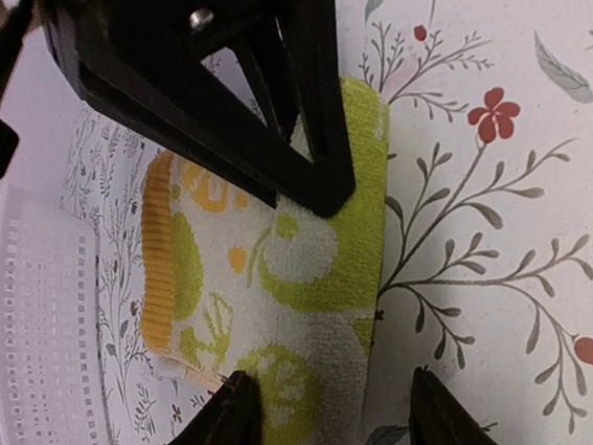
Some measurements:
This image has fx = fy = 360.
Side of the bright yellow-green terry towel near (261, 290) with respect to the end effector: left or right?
left
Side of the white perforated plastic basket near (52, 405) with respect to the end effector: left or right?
left
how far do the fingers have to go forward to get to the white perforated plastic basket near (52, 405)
about 4.5 centimeters
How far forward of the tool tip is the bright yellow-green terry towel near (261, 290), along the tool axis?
about 1.4 centimeters
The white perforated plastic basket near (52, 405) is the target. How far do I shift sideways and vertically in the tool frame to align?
22.6 centimeters to the left, 14.2 centimeters down
